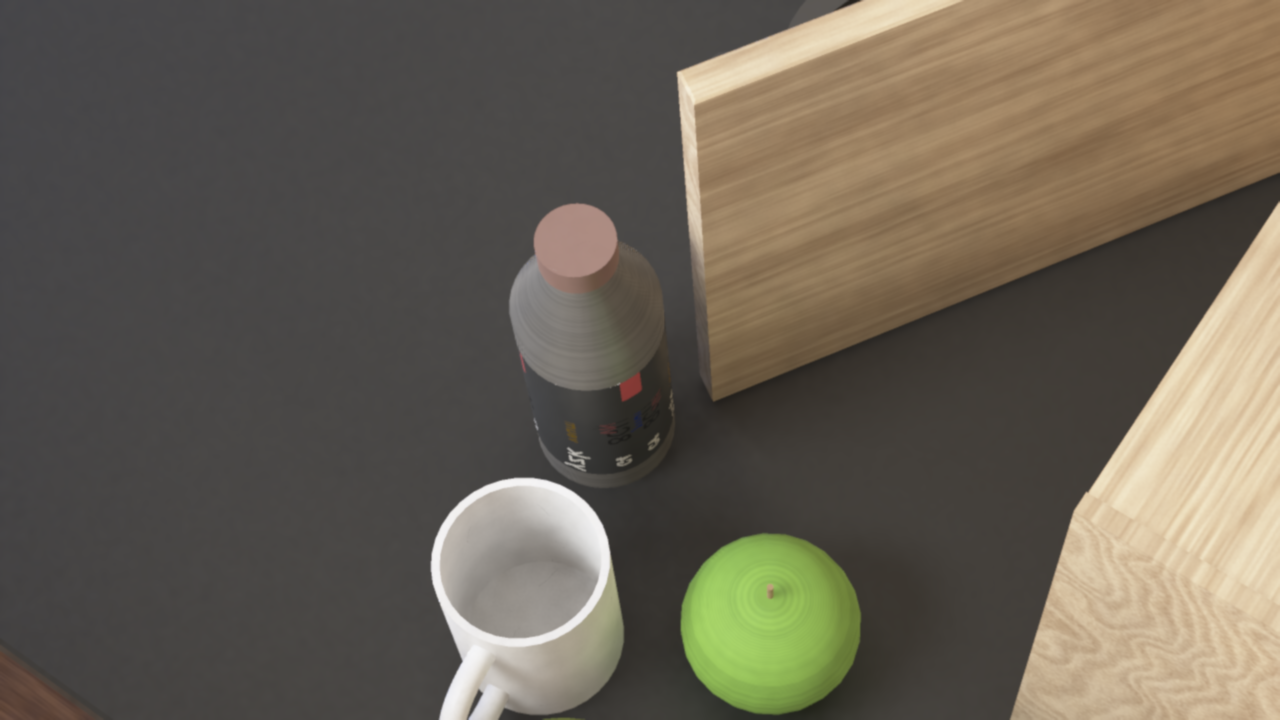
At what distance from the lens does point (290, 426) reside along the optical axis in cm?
100.3

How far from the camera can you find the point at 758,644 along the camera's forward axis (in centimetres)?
88.6

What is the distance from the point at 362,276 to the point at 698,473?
17.6 cm

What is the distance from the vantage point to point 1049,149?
0.914 m

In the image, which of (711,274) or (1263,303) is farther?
(711,274)

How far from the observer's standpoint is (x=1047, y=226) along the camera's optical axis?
0.976 metres

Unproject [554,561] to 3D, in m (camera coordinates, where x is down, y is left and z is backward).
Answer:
(0.083, 0.035, -0.965)

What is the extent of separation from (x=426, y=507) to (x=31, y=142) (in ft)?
0.860

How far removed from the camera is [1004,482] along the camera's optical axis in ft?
3.196

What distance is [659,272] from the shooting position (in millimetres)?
1024

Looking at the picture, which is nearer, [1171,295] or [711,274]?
[711,274]

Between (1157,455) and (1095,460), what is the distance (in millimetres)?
264

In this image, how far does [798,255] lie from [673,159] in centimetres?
15.8

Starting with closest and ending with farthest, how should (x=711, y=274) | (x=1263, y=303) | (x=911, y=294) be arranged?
(x=1263, y=303), (x=711, y=274), (x=911, y=294)

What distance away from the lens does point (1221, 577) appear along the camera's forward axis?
69.6cm

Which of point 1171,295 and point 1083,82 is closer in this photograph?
point 1083,82

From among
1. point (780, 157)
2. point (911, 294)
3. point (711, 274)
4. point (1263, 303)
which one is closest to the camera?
point (1263, 303)

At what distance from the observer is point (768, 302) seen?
3.056 feet

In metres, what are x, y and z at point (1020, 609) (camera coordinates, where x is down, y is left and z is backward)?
(0.101, -0.154, -0.950)

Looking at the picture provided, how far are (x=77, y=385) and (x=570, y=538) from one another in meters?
0.239

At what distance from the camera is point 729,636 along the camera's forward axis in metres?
0.890

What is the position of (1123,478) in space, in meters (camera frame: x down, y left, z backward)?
(0.036, -0.146, -0.712)

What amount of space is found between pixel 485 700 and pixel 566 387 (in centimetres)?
13.0
